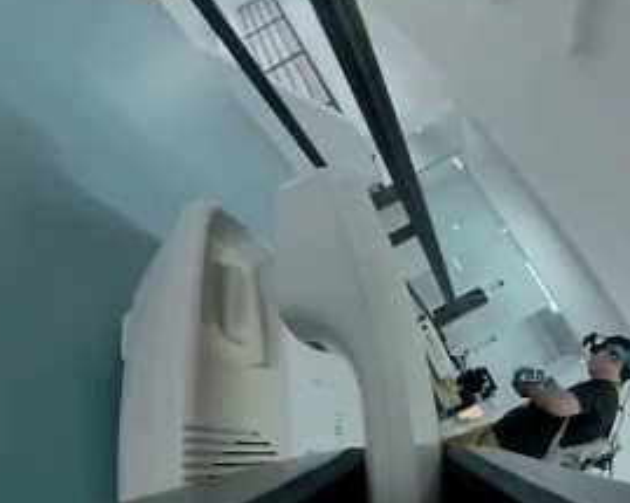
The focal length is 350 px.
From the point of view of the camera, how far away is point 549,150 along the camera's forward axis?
2.840 meters

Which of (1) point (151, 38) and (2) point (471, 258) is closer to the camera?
(1) point (151, 38)

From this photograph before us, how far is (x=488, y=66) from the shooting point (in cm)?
355.5

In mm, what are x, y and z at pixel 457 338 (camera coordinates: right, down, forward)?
(1904, 1193, 4432)

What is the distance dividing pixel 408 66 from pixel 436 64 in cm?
50.5

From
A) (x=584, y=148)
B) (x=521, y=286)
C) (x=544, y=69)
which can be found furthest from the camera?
(x=521, y=286)

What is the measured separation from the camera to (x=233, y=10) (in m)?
6.177

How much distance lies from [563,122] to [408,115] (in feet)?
6.086

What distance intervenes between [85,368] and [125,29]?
35.0 centimetres

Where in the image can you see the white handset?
(366,373)

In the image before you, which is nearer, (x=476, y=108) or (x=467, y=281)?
(x=476, y=108)

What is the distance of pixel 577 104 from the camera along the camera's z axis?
9.275 feet

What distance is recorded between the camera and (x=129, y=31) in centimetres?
34.2

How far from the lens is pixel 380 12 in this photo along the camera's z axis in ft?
15.807

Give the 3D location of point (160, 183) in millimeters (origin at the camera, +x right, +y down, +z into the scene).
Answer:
(-123, -53, 281)

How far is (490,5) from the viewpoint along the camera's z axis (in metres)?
3.806

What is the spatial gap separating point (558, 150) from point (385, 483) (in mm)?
3674

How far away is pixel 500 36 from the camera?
3596 millimetres
